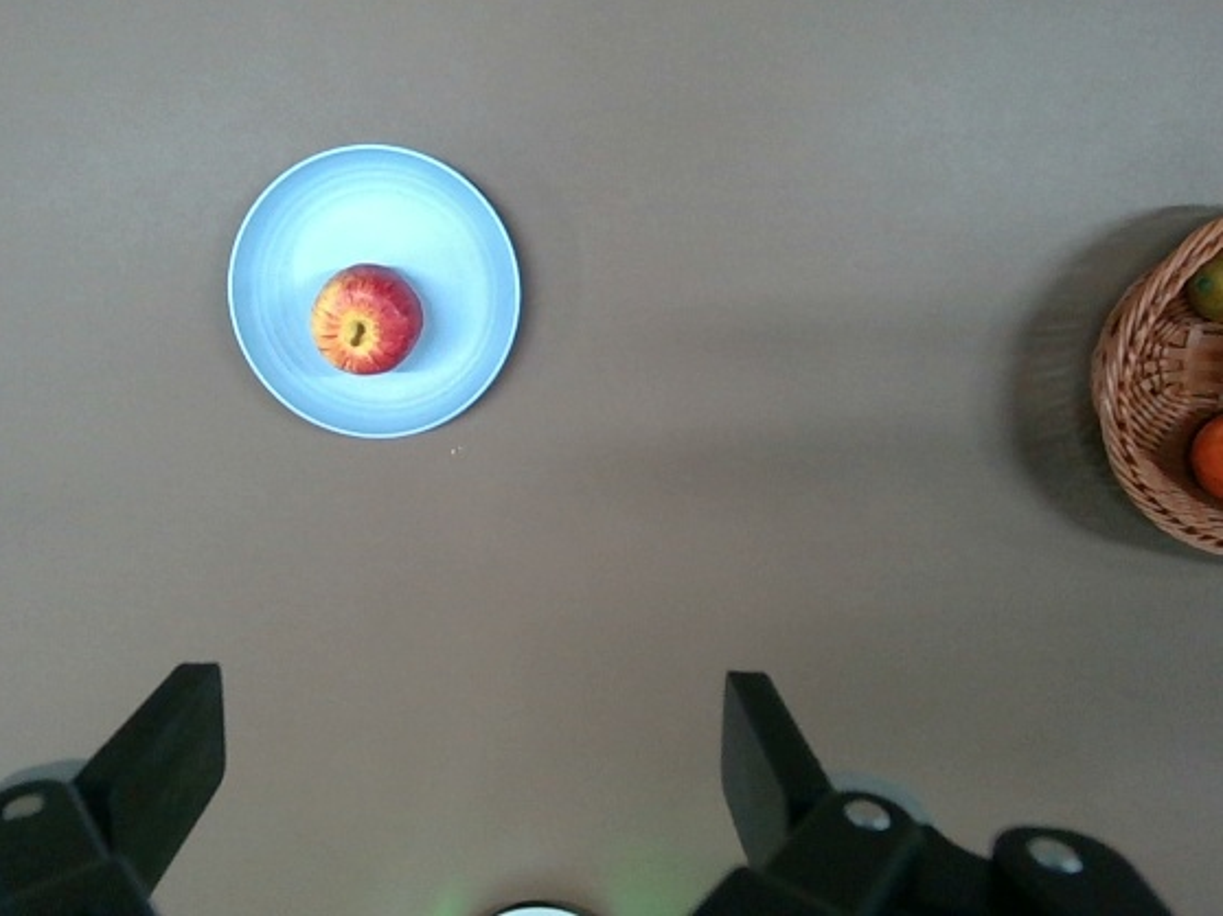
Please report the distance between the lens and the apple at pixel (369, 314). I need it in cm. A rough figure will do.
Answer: Maybe 54 cm.
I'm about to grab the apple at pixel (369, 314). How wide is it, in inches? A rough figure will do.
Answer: I'd estimate 3 in.
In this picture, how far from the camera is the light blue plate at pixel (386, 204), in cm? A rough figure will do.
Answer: I'd say 58 cm.
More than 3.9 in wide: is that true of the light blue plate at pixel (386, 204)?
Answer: yes
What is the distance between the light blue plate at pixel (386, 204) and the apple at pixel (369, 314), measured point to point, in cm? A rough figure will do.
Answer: Around 9 cm.
